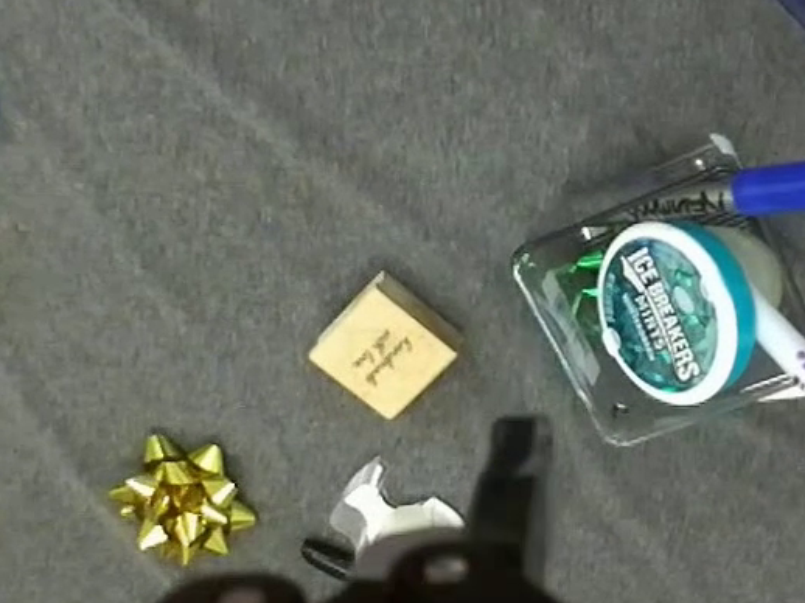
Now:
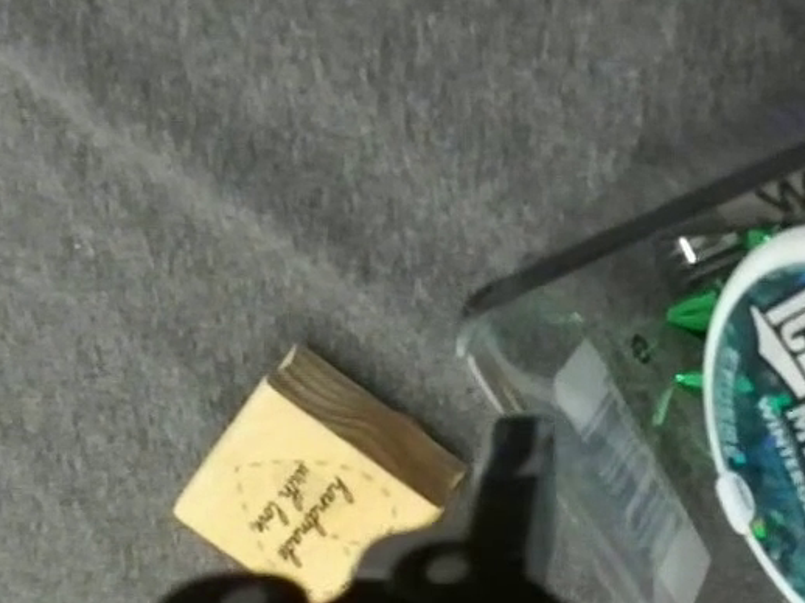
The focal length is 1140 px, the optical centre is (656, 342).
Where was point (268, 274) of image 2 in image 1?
[368, 235]
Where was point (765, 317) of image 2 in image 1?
[626, 259]
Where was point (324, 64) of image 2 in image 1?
[417, 136]
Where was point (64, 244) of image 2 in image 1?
[255, 215]
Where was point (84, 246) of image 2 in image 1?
[266, 216]
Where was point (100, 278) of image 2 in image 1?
[272, 233]
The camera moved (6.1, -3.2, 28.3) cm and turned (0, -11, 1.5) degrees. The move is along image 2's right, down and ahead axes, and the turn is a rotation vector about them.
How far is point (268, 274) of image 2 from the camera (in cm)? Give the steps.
Match in image 1: (368, 235)
Lens distortion: small
With the camera's turn undone = (368, 235) rotated by (0, 11, -1.5) degrees = (590, 243)
Parallax in x = 590 − 268 = 322 px
Pixels from centre = 590 − 656 = -66 px
Depth = (focal length × move right − pixels from centre × move ahead) / parallax = (1140 × 6.1 − (-66) × 28.3) / 322 = (6954 − (-1867.8)) / 322 = 8821.8 / 322 = 27.4 cm
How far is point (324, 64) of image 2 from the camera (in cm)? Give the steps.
Match in image 1: (417, 136)
Lens distortion: small
With the camera's turn undone = (417, 136) rotated by (0, 11, -1.5) degrees = (634, 144)
Parallax in x = 634 − 324 = 310 px
Pixels from centre = 634 − 656 = -22 px
Depth = (focal length × move right − pixels from centre × move ahead) / parallax = (1140 × 6.1 − (-22) × 28.3) / 310 = (6954 − (-622.6)) / 310 = 7576.6 / 310 = 24.4 cm
